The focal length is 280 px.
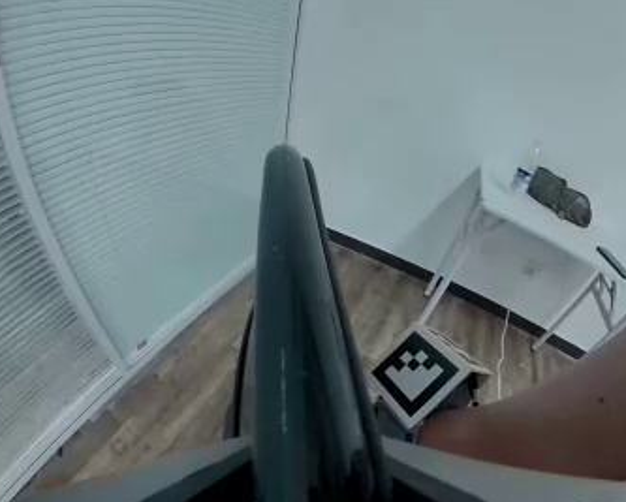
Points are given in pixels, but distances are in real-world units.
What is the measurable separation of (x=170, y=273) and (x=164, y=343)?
1.050 ft

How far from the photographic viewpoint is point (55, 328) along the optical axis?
24.51 inches

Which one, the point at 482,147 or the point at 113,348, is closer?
the point at 113,348

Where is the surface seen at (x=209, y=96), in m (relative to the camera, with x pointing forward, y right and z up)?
(0.875, -0.334, 0.520)

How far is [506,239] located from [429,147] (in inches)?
24.95

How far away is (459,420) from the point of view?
0.17 metres

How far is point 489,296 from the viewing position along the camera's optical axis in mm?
1549

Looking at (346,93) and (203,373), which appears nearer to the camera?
(203,373)

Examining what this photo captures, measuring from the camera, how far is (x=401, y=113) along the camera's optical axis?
1330 millimetres

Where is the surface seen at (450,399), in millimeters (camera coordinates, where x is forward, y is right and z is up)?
(183, 105, -109)

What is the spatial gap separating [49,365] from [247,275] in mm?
1023

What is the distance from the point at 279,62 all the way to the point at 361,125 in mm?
528

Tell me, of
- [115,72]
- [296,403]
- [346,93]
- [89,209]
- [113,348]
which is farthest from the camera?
[346,93]

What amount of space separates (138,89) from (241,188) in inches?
24.72

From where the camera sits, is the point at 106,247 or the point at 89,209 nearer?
the point at 89,209

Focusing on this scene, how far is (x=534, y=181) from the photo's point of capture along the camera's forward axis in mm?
1052

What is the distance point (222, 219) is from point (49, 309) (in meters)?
0.75

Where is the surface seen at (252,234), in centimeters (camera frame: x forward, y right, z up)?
(146.6, -31.2, 9.2)

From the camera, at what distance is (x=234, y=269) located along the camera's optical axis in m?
1.43

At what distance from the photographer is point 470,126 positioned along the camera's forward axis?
1216 millimetres

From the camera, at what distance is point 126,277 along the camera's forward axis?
82.7 centimetres

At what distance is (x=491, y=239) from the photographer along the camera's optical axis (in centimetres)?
141.4

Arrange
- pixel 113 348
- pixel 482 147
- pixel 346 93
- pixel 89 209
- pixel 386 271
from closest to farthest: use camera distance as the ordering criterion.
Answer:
1. pixel 89 209
2. pixel 113 348
3. pixel 482 147
4. pixel 346 93
5. pixel 386 271
